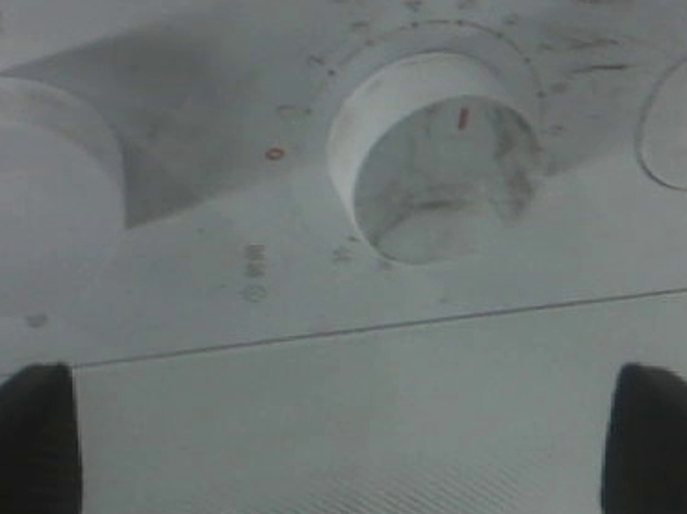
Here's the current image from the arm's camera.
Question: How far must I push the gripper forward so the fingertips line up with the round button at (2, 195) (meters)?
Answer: Close to 0.034 m.

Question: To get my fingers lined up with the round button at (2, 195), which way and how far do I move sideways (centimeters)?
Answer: Close to 5.1 cm to the left.

